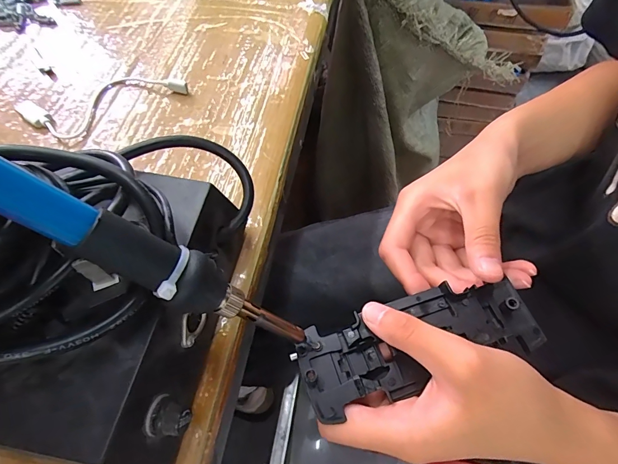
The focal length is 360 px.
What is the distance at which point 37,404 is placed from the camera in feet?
0.419

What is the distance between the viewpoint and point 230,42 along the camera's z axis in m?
0.314

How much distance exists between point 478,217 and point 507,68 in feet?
1.795

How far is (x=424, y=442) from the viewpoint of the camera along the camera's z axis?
0.159m

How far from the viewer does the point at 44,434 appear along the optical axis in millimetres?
124

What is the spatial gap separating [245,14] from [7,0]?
227 mm

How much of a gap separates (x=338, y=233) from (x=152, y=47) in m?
0.279

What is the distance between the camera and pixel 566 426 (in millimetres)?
160

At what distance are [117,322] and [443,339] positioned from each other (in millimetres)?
138

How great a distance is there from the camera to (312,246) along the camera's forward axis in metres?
0.444

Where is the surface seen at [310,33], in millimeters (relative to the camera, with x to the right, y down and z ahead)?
(1, -181, 328)

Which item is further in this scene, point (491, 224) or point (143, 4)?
point (143, 4)

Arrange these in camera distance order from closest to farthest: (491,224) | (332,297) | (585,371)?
(491,224) < (585,371) < (332,297)

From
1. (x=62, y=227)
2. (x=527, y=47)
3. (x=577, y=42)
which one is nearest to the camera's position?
(x=62, y=227)

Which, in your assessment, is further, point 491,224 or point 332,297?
point 332,297

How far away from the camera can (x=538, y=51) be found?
86.0 centimetres

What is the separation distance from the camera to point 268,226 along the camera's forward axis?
0.757ft

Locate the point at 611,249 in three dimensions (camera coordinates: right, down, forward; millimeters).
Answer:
(211, 12, 250)

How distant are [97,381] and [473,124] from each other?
114.4cm

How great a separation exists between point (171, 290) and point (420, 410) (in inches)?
4.85

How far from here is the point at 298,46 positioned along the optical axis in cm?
31.3

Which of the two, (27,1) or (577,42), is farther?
(577,42)

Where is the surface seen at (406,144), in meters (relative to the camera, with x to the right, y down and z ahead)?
(0.179, -0.161, 0.658)
